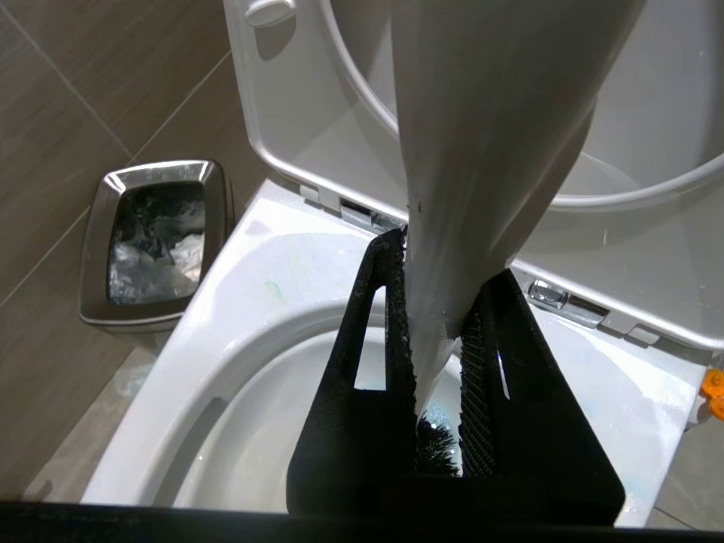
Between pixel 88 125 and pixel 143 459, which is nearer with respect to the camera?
pixel 143 459

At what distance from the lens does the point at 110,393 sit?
0.851 meters

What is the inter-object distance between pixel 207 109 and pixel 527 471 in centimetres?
80.9

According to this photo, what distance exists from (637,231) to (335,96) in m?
0.212

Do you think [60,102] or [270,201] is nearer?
[270,201]

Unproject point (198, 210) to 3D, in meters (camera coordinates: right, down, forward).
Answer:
(-0.235, -0.089, 0.708)

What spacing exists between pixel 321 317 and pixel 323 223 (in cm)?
8.6

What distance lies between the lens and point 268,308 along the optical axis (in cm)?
42.2

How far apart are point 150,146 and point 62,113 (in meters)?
0.136

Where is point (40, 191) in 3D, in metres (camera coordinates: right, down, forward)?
(-0.393, -0.098, 0.604)

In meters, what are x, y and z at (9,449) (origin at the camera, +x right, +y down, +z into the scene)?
(-0.520, 0.263, 0.728)

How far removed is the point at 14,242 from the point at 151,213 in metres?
0.164

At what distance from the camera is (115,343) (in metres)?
0.824

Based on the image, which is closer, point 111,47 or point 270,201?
point 270,201

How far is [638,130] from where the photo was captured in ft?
0.853

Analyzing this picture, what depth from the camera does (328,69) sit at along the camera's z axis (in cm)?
31.0

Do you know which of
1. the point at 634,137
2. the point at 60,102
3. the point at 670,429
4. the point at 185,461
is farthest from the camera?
the point at 60,102

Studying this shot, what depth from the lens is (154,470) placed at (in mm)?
382

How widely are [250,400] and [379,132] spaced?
0.287 metres

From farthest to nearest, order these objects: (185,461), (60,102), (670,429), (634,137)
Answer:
(60,102) → (185,461) → (670,429) → (634,137)

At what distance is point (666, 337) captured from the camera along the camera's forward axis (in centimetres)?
35.5

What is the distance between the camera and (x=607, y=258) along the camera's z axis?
316mm

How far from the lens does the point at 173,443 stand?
39.4cm
